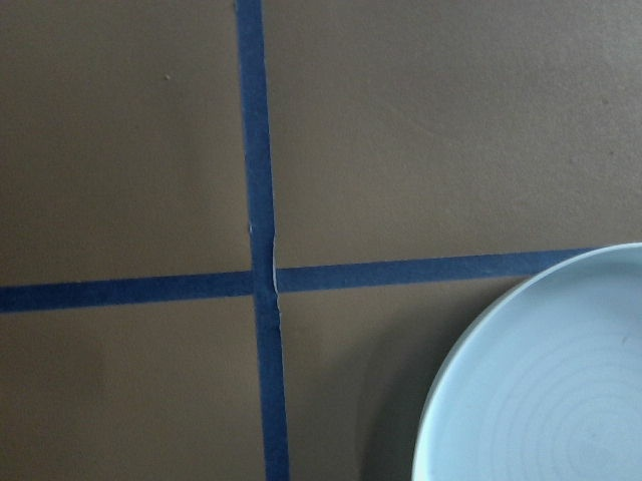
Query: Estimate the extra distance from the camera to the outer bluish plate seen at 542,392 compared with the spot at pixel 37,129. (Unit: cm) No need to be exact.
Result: It's 3 centimetres deeper.
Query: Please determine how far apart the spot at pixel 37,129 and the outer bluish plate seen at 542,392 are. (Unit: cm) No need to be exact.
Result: Approximately 23 centimetres.
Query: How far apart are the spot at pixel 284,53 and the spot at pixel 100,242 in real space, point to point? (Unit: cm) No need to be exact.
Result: Roughly 10 centimetres in a straight line.
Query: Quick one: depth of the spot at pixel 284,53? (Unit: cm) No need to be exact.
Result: 18 centimetres or so.
